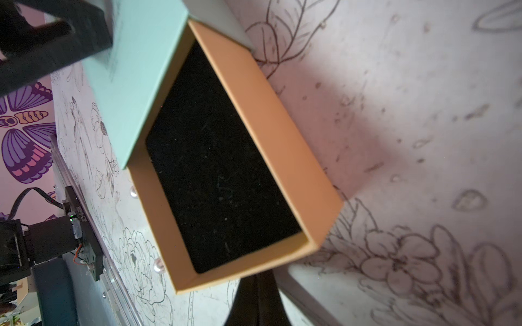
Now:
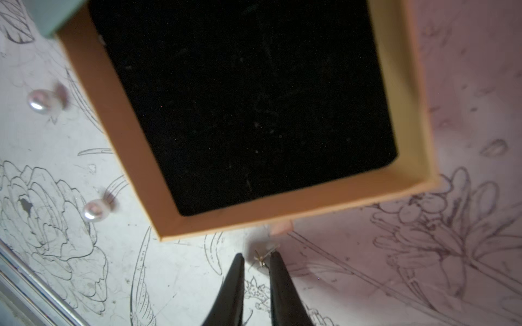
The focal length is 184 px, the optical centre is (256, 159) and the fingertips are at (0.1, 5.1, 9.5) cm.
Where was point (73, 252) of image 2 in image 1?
[155, 298]
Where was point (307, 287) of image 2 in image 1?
out of view
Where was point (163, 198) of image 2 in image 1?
[181, 258]
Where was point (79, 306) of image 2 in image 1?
out of view
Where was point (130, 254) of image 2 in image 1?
[184, 304]
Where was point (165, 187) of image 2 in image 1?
[184, 249]
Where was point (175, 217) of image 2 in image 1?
[190, 275]
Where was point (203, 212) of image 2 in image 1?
[207, 270]
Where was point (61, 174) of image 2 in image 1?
[148, 236]
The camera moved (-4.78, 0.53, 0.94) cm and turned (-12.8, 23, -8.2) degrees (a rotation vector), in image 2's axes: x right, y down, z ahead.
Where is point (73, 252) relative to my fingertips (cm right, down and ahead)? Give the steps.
In image 1: (155, 298)
Lens distortion: small
With the camera's turn undone = (155, 298) rotated by (12.8, -23, 8.2) degrees = (29, 257)
Disparity in x = 29 - 73 = -44 px
Pixels from centre = 29 - 256 = -227 px
Depth = (focal length × move right - pixels from centre × move ahead) / disparity = (184 × (-4.78) - (-227) × 0.94) / (-44) = (-879.52 - (-213.38)) / (-44) = -666.14 / (-44) = 15.1 cm
Right of the camera ≈ -15.1 cm
Down from the camera ≈ 7.2 cm
Offset = (right, down, depth) - fingertips = (-15.1, 7.2, 15.1) - (0.1, 5.1, 9.5) = (-15.2, 2.1, 5.6) cm
Between the fingers? no
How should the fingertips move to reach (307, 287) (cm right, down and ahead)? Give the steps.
In image 1: out of view, so can't triangulate
Estimated depth ≈ 9.6 cm
Right of the camera ≈ 2.7 cm
Down from the camera ≈ 6.3 cm
Offset = (right, down, depth) - fingertips = (2.7, 6.3, 9.6) - (0.1, 5.1, 9.5) = (2.6, 1.2, 0.1) cm
Between the fingers? maybe
